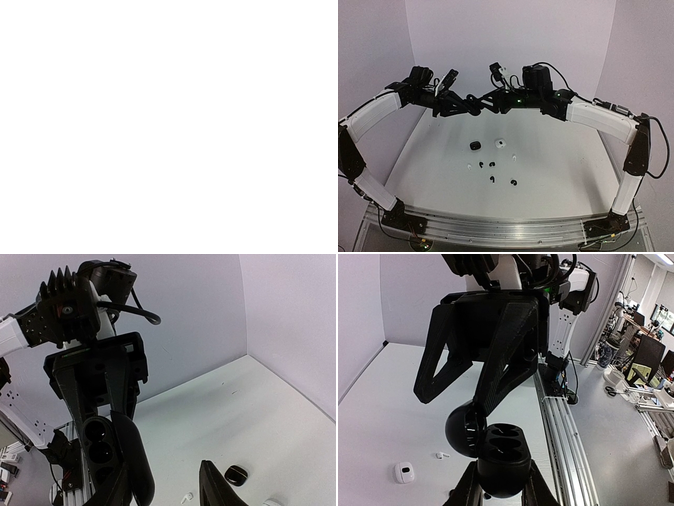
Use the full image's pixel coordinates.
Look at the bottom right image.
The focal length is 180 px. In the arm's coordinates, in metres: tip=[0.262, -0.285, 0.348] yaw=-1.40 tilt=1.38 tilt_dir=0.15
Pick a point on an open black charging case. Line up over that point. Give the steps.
Open black charging case: pixel (503, 459)
Spot straight below the gripper: (500, 469)
Error right in the picture ≈ -0.004 m
Error up in the picture ≈ -0.010 m, after correcting for the viewing angle (in raw pixels, the point is above the landing spot)
Picture right, in the arm's axes = (cos(yaw), sin(yaw)) = (cos(-1.40), sin(-1.40)) = (0.170, -0.985)
Picture up, in the arm's axes = (-sin(yaw), cos(yaw)) = (0.985, 0.170)
Move = error right × picture right + error up × picture up = -0.004 × (0.170, -0.985) + (-0.010) × (0.985, 0.170) = (-0.011, 0.002) m
Goal = tip + move = (0.262, -0.285) + (-0.011, 0.002) = (0.251, -0.283) m
Distance to move = √((-0.011)² + 0.002²) = 0.011 m
Lined up already (within 0.02 m)? 0.011 < 0.02, so yes
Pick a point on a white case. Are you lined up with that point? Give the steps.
White case: pixel (405, 471)
Spot straight below the gripper: (500, 469)
Error right in the picture ≈ -0.179 m
Error up in the picture ≈ 0.095 m
Picture right, in the arm's axes = (cos(yaw), sin(yaw)) = (cos(-1.40), sin(-1.40)) = (0.170, -0.985)
Picture up, in the arm's axes = (-sin(yaw), cos(yaw)) = (0.985, 0.170)
Move = error right × picture right + error up × picture up = -0.179 × (0.170, -0.985) + 0.095 × (0.985, 0.170) = (0.063, 0.192) m
Goal = tip + move = (0.262, -0.285) + (0.063, 0.192) = (0.325, -0.093) m
Distance to move = √(0.063² + 0.192²) = 0.202 m
Lined up (within 0.02 m)? 0.202 ≥ 0.02, so no
